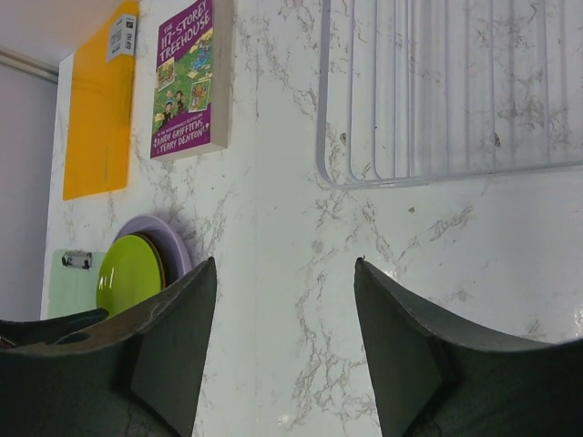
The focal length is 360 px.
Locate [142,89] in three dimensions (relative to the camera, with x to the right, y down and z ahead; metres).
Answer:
(-0.236, -0.208, 0.567)

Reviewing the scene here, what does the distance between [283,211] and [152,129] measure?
0.250m

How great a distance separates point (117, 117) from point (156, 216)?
228 millimetres

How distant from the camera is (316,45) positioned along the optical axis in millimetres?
371

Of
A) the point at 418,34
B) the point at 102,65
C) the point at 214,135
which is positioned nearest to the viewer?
the point at 418,34

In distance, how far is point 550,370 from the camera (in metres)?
0.043

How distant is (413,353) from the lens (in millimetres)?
80

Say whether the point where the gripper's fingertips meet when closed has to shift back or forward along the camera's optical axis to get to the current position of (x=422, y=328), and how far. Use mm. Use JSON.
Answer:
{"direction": "back", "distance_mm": 69}

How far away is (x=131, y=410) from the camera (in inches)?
2.75

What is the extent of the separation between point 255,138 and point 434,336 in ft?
1.195

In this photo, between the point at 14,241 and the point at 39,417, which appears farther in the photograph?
the point at 14,241

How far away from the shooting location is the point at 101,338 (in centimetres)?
7.3

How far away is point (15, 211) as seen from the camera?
0.742m

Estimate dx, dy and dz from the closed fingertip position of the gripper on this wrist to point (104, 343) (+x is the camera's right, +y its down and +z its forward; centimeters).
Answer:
(-3.4, 0.3, -8.1)

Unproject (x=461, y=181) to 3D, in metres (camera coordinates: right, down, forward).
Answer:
(0.134, -0.029, 0.277)

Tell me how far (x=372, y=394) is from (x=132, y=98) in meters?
0.555

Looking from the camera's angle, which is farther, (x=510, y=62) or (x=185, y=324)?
(x=510, y=62)

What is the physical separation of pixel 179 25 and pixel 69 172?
0.399 meters

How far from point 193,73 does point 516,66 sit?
35.2cm

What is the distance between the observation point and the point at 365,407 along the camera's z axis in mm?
306

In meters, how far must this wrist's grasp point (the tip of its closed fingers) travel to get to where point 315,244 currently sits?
0.203

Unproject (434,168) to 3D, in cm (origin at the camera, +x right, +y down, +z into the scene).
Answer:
(11.8, -4.1, 29.0)

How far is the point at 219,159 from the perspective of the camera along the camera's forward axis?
0.444 meters

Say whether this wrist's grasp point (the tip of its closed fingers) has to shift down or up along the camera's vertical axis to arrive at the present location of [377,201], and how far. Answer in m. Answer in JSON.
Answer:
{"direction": "up", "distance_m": 0.036}

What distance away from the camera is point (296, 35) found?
0.389m

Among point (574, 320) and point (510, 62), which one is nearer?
point (574, 320)

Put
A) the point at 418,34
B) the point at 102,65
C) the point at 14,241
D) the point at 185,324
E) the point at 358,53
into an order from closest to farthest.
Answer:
the point at 185,324
the point at 418,34
the point at 358,53
the point at 102,65
the point at 14,241
